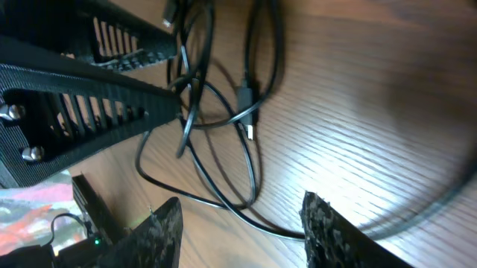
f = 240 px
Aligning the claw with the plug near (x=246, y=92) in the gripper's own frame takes 1 centimeter right and 3 centimeters up.
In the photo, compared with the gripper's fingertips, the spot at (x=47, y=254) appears lower.
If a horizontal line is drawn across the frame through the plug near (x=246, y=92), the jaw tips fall below it.
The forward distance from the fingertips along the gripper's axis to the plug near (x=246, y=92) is 9 centimeters.
